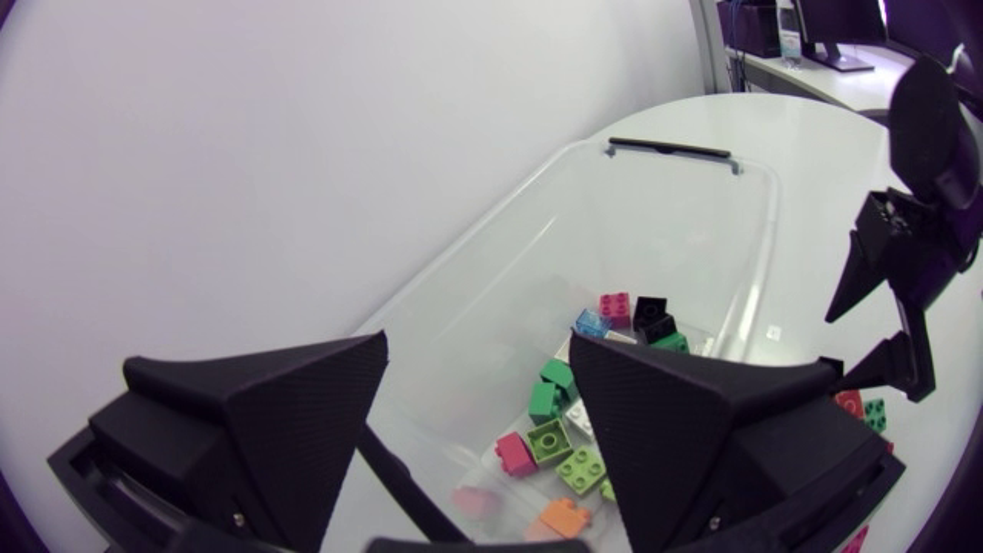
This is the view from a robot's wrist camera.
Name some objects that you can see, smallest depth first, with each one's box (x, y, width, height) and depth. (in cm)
1. orange toy brick: [539, 498, 52, 41]; 19.0 cm
2. green toy brick: [556, 447, 51, 49]; 22.3 cm
3. pink toy brick: [495, 432, 43, 46]; 23.9 cm
4. clear plastic bin: [358, 143, 421, 408]; 24.9 cm
5. green toy brick: [527, 419, 44, 48]; 25.7 cm
6. white toy brick: [565, 398, 29, 43]; 25.9 cm
7. green toy brick: [651, 332, 39, 21]; 26.0 cm
8. green toy brick: [528, 382, 34, 44]; 27.4 cm
9. green toy brick: [539, 359, 40, 43]; 28.9 cm
10. blue toy brick: [574, 309, 37, 29]; 32.0 cm
11. pink toy brick: [599, 292, 32, 37]; 33.0 cm

